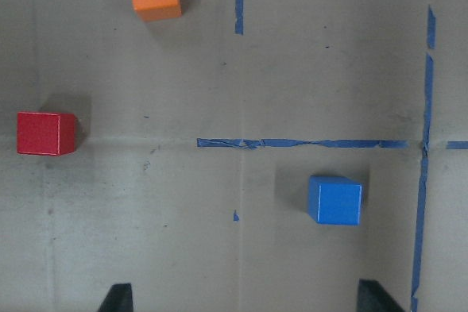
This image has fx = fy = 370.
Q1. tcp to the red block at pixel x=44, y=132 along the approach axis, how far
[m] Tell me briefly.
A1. Approximately 0.270 m.

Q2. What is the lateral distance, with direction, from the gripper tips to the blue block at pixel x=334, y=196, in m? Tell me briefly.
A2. Maybe 0.125 m right.

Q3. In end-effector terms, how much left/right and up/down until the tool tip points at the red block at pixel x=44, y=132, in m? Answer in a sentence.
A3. Move 0.208 m left and 0.056 m up to align with the red block at pixel x=44, y=132.

